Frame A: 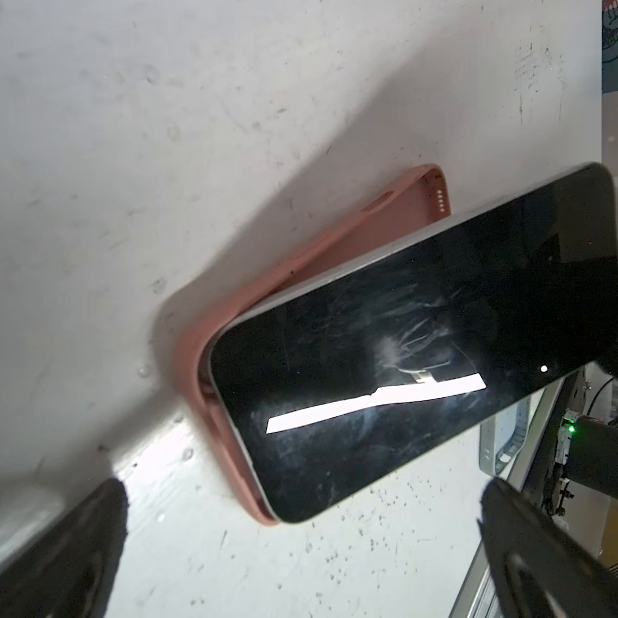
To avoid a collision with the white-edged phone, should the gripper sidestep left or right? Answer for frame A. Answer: Left
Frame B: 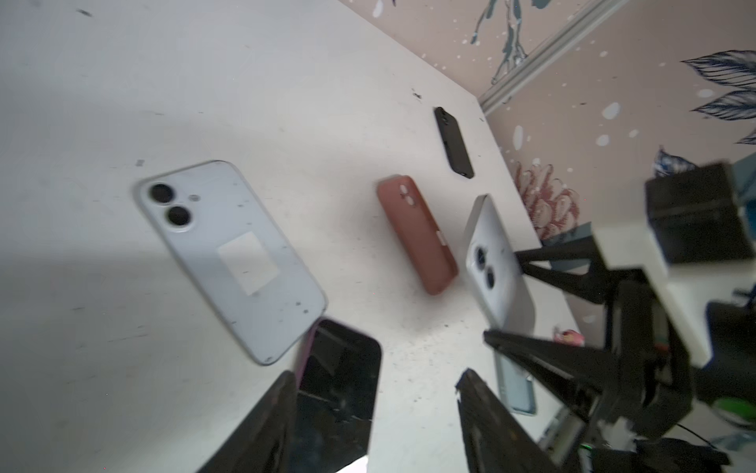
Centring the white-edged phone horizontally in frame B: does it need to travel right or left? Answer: Right
